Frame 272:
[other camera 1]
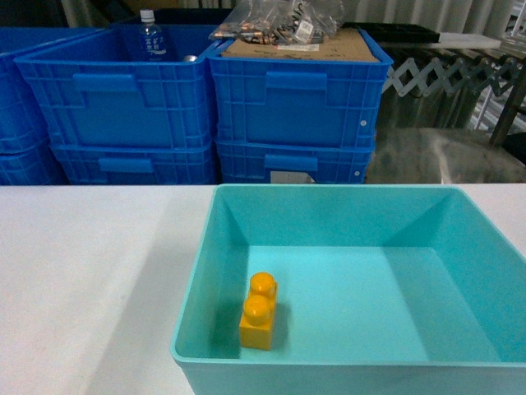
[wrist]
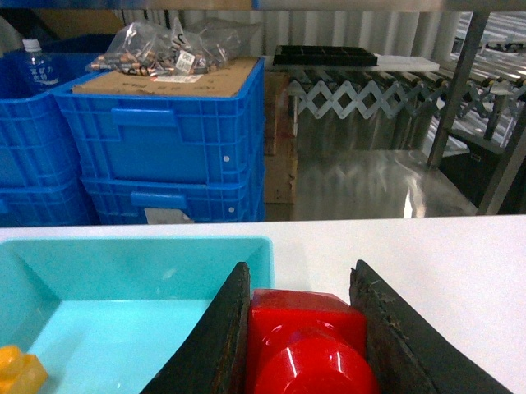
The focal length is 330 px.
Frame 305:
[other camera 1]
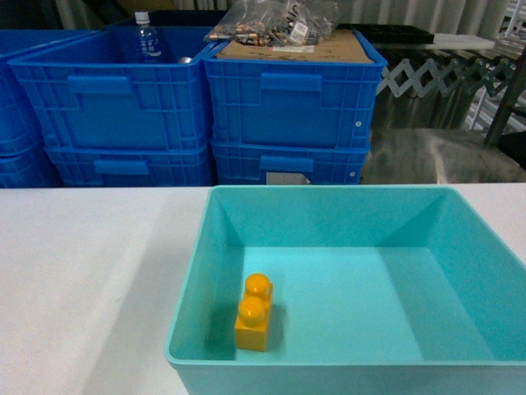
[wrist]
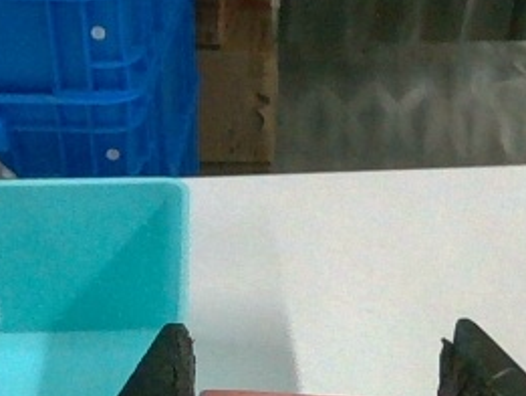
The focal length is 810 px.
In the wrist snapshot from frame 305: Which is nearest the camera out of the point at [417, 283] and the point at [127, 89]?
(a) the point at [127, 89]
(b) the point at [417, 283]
b
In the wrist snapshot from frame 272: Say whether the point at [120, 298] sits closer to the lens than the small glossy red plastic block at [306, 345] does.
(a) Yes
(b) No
b
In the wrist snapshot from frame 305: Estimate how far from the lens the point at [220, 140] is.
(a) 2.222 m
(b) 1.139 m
b
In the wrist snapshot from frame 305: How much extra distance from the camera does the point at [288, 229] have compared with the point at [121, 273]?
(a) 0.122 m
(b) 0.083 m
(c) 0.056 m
a
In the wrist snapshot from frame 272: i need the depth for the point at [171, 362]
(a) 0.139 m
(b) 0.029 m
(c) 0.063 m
c
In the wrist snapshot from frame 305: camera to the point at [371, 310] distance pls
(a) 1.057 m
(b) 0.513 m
b
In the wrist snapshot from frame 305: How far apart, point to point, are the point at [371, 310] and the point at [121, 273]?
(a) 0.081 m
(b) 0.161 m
b
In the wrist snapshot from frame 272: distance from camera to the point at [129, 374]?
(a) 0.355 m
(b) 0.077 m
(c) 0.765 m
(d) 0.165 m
a
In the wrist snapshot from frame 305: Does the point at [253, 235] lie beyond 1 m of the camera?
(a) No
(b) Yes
a
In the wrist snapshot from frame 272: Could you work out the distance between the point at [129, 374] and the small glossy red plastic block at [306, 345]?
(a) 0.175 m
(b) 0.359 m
b
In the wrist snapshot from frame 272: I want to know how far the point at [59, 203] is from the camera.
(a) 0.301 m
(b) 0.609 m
b
